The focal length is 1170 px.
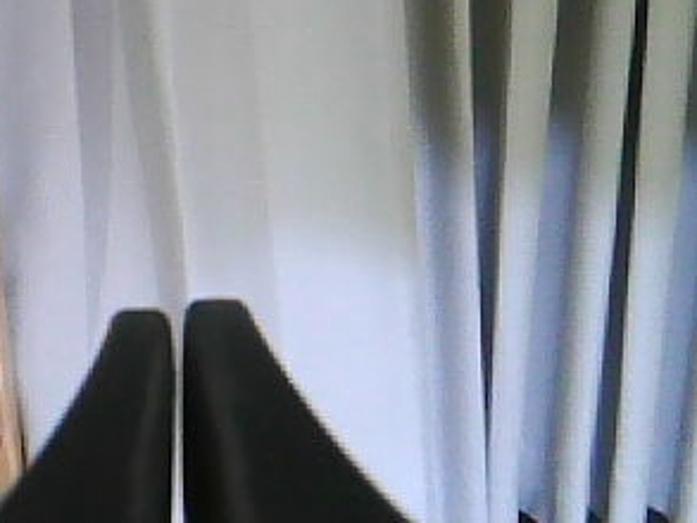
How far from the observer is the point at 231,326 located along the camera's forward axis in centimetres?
11.3

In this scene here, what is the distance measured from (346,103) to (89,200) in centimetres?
26.2

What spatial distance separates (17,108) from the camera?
1075 mm

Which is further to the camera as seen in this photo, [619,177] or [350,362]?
[619,177]

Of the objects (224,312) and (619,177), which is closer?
(224,312)

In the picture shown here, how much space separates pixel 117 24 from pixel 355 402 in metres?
0.440

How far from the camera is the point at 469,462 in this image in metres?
1.422

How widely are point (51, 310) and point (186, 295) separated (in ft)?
0.462

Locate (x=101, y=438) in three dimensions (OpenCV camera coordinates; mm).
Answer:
(-19, 14, 91)

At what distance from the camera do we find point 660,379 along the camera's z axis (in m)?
1.454

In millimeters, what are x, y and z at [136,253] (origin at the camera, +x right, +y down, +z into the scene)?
(-199, -6, 1115)

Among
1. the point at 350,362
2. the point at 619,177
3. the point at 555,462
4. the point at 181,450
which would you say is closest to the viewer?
the point at 181,450

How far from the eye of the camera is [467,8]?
116.9 centimetres

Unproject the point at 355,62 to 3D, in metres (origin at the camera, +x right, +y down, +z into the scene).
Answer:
(0.009, -0.183, 1.097)

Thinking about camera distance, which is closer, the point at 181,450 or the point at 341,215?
the point at 181,450

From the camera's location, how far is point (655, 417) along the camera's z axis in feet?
4.817

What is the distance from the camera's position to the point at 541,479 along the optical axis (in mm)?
1512

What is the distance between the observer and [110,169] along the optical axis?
1.105 m

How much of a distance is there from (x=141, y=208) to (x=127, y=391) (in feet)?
3.338

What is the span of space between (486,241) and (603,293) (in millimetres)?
143

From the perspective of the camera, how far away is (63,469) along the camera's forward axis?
0.087 m

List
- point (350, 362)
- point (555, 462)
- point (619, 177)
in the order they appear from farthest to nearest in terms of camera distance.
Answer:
point (555, 462) → point (619, 177) → point (350, 362)
